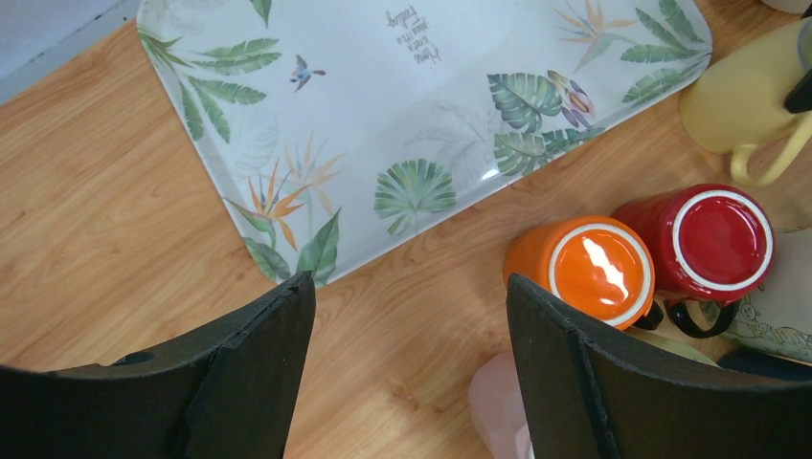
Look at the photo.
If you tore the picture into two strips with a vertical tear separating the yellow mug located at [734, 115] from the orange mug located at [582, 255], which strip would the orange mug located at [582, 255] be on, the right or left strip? left
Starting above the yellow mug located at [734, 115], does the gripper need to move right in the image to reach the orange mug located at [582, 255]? no
